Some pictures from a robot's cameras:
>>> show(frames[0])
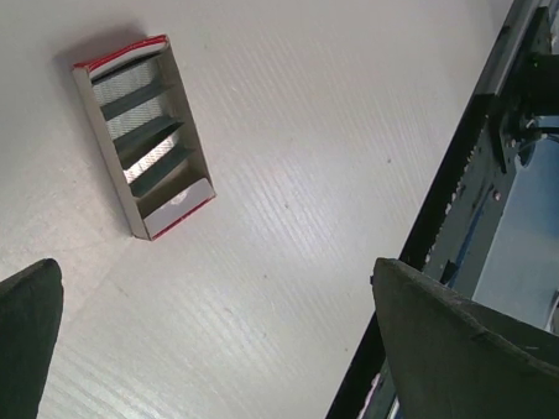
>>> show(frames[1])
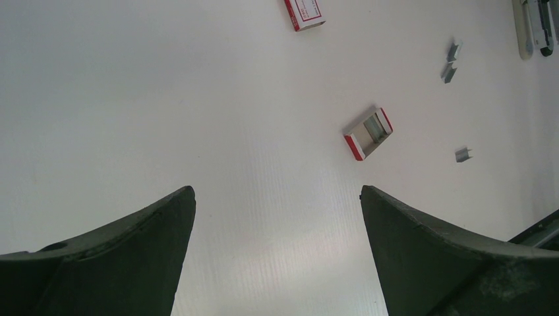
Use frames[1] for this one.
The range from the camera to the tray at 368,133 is 364mm.
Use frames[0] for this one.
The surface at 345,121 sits 318mm from the camera.
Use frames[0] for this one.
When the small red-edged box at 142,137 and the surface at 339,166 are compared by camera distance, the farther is the surface at 339,166.
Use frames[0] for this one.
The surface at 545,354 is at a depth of 86mm.
